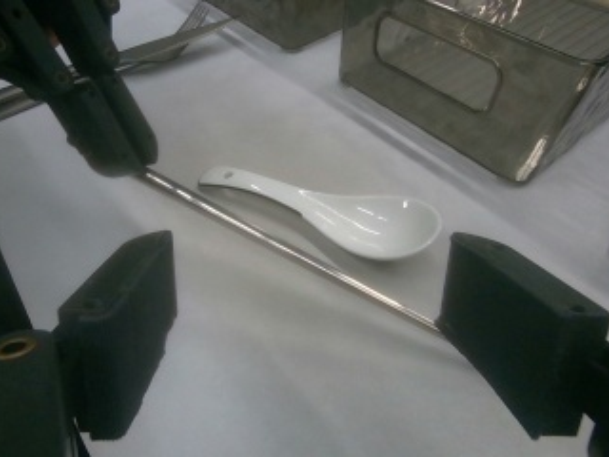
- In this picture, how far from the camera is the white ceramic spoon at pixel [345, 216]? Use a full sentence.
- Along the camera's viewing axis, the white ceramic spoon at pixel [345, 216] is 220 mm out.
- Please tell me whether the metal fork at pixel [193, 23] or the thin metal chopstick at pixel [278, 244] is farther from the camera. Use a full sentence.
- Between the metal fork at pixel [193, 23] and the thin metal chopstick at pixel [278, 244], the one lying at greater depth is the metal fork.
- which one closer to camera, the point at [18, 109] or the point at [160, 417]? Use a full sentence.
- Between the point at [18, 109] and the point at [160, 417], the one more in the foreground is the point at [160, 417].
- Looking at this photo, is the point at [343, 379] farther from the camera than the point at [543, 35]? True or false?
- false
